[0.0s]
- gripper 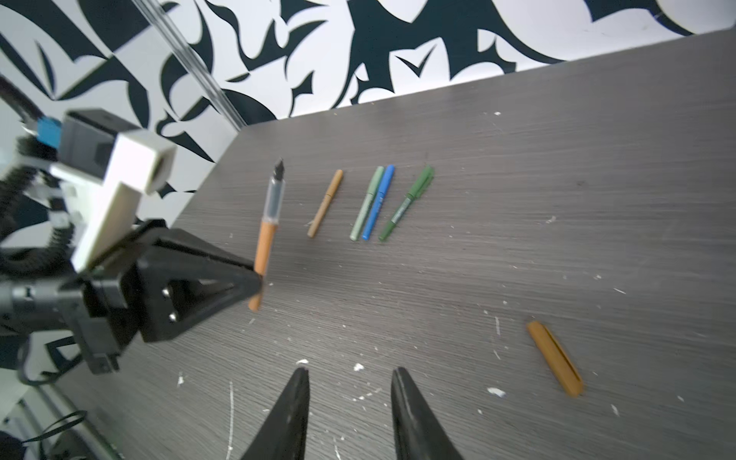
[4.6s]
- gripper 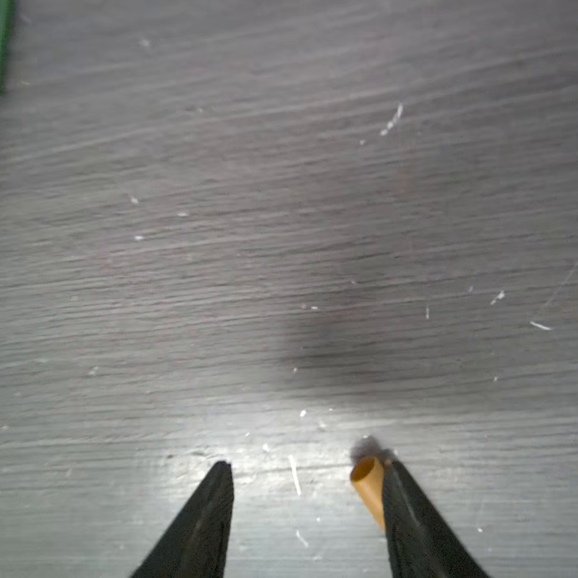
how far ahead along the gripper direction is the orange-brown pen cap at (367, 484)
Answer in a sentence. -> Moving straight along its axis, the tool tip reaches the level of the orange-brown pen cap at (367, 484) after 1.5 cm.
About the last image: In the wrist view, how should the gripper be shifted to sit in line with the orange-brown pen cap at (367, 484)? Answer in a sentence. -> The end effector points straight at the orange-brown pen cap at (367, 484) after shifting 2.3 cm right and 2.6 cm down.
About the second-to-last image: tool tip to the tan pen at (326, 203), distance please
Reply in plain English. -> Straight-line range from the fingertips to the tan pen at (326, 203): 37.8 cm.
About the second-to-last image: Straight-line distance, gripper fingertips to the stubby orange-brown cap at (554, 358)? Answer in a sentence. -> The straight-line distance between the gripper tips and the stubby orange-brown cap at (554, 358) is 22.6 cm.
